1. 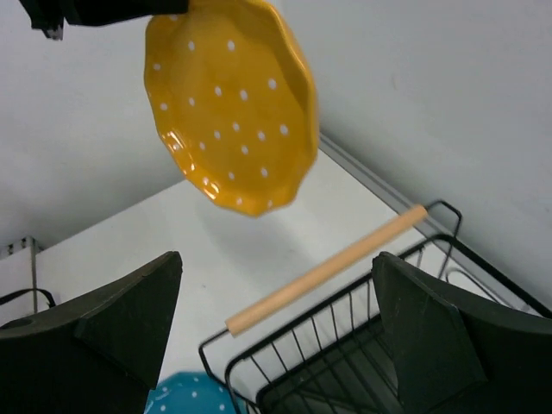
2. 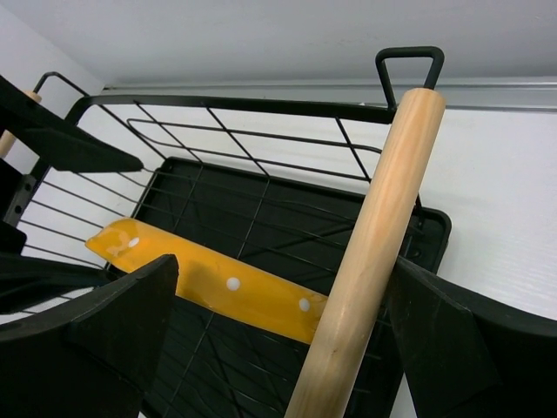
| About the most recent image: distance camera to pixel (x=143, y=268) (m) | 0.124 |
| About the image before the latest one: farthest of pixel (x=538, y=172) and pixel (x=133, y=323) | pixel (x=538, y=172) |
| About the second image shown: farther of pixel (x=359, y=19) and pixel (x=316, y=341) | pixel (x=359, y=19) |
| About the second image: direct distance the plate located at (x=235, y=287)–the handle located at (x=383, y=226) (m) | 0.076 |
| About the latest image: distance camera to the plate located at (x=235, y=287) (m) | 0.163 |
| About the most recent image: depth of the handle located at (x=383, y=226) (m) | 0.129 |
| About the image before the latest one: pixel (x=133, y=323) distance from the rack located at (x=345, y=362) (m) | 0.442 |
